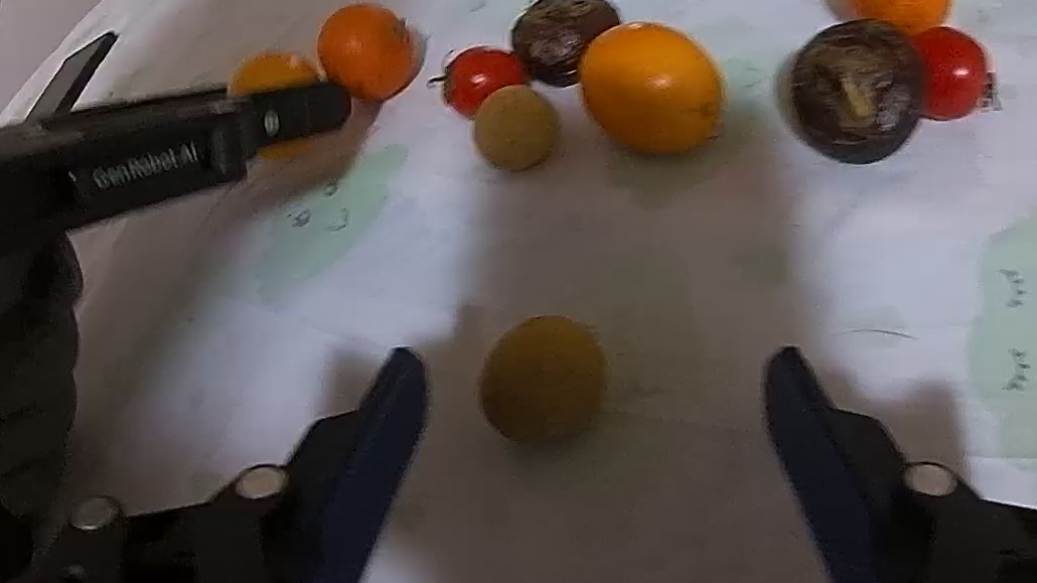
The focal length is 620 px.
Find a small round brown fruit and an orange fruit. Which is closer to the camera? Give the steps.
Small round brown fruit: pixel (555, 30), depth ≈ 20.2 cm
Orange fruit: pixel (649, 85), depth ≈ 16.1 cm
Comparison: 16.1 < 20.2
Closer to the camera: orange fruit
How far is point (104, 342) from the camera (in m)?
0.181
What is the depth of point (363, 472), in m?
0.081
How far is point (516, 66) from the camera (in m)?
0.201
